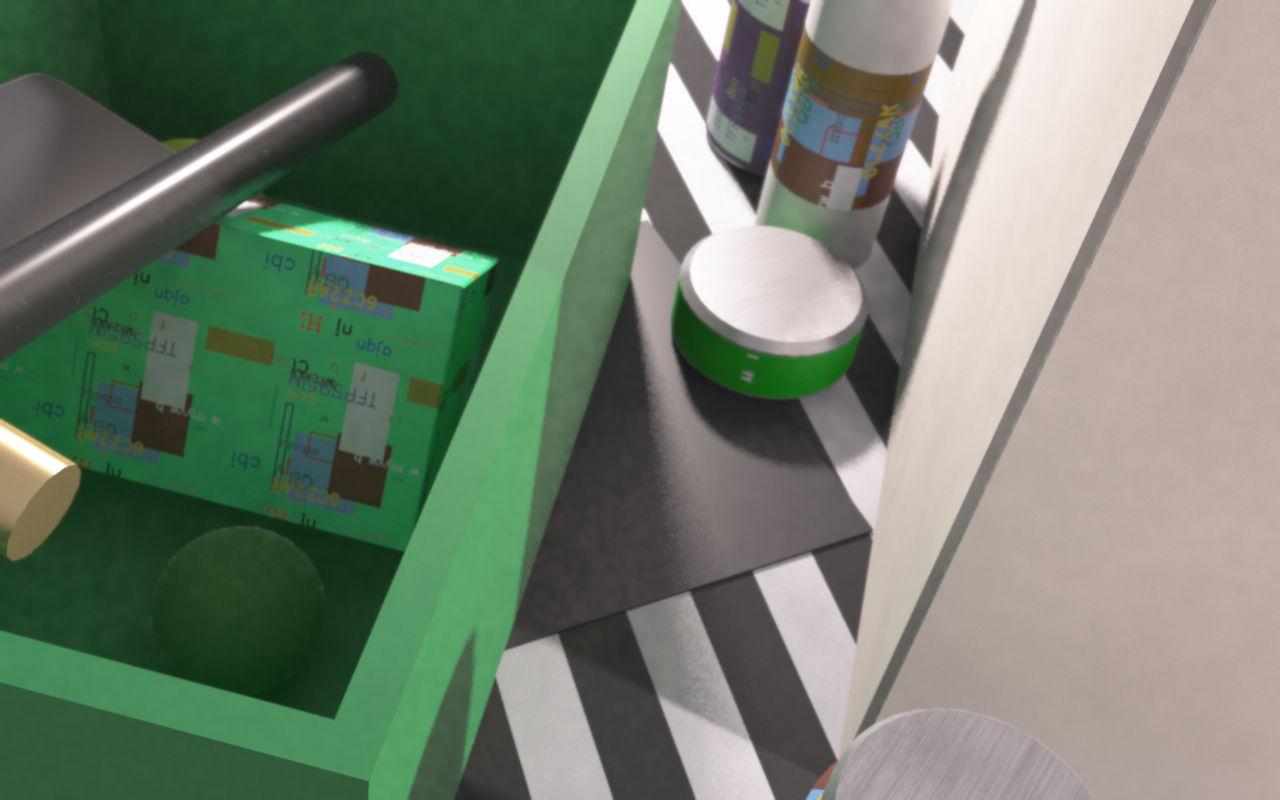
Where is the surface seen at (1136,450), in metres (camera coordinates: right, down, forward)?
(0.130, 0.013, 0.393)

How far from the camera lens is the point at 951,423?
0.487 meters

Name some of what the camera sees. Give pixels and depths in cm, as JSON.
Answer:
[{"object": "can", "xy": [768, 312], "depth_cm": 64.7}]

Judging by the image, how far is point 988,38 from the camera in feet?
2.276

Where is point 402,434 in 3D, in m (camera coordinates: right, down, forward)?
(-0.082, 0.012, 0.520)

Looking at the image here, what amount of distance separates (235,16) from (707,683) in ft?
1.125

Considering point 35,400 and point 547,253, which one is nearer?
point 547,253

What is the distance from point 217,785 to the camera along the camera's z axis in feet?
1.089

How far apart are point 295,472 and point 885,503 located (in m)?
0.234

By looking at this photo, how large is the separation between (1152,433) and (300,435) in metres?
0.286

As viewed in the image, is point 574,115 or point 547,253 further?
point 574,115

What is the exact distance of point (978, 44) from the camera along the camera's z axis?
733 millimetres

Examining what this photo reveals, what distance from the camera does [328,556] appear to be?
56.3cm

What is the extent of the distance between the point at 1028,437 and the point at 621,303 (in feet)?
1.040

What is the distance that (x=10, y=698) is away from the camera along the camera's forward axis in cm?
32.4

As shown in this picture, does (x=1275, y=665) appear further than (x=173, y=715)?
Yes

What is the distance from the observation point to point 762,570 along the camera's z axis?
59.4 cm

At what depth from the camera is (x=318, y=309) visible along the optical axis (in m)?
0.513
